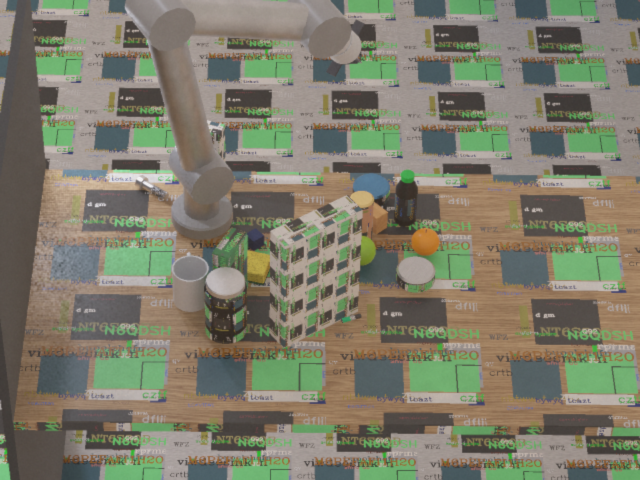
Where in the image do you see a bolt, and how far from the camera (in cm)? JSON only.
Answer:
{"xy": [150, 187], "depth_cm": 486.8}

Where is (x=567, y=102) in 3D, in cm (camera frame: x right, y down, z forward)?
(74.5, -41.4, 645.1)

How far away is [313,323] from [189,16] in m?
0.72

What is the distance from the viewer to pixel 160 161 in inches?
245.10

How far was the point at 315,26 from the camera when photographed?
4432 millimetres

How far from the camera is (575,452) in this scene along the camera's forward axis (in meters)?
5.48

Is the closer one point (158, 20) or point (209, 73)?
point (158, 20)

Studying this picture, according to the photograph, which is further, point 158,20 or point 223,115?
point 223,115

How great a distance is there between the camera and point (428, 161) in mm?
6250

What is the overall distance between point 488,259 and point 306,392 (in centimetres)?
56.8

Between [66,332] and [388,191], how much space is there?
32.07 inches

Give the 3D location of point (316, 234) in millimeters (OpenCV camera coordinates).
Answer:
(-7, -11, 4379)

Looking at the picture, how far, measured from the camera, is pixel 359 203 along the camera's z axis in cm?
468.4

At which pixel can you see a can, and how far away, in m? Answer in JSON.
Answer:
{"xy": [415, 274], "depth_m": 4.672}

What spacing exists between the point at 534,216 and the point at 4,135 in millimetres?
1284

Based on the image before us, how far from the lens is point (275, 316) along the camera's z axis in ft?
14.84

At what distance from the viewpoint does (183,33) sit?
4.35 meters

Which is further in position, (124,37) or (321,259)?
(124,37)

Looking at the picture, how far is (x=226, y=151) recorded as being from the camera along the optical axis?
626.2cm
